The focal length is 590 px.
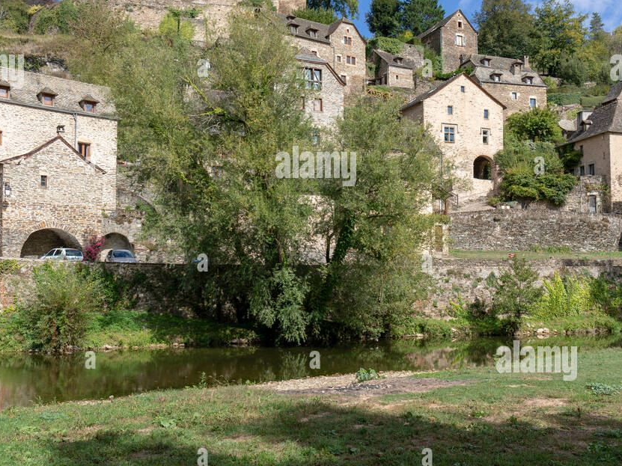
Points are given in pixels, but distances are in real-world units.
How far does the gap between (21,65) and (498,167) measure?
142ft

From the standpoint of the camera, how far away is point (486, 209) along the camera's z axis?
44.9 meters

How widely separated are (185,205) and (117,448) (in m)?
19.1

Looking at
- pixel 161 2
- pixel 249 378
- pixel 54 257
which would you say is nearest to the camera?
pixel 249 378

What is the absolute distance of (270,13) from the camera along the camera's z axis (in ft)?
113

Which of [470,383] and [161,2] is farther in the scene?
[161,2]

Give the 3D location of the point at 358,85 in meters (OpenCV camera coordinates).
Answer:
(5.44, -17.01, 66.81)

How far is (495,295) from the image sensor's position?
31489 millimetres

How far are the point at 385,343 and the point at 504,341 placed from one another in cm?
612

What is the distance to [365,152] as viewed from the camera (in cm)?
2491

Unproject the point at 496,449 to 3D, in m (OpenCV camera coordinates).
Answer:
(2.21, 2.58, 7.14)

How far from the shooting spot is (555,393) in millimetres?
11206

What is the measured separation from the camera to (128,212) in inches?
1546

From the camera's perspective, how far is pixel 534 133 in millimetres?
57299

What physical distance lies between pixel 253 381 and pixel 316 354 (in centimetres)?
566

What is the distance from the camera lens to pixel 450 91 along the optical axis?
5415cm

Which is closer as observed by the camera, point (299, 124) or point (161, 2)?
point (299, 124)

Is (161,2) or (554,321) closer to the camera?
(554,321)

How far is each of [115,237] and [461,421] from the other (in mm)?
34472

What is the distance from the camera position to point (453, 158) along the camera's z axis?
47482 millimetres

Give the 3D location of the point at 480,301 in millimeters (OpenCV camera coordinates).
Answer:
(9292, 3689, 32299)

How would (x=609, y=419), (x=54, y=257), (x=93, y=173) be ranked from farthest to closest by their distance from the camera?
(x=93, y=173), (x=54, y=257), (x=609, y=419)

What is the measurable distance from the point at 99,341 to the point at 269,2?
58060mm
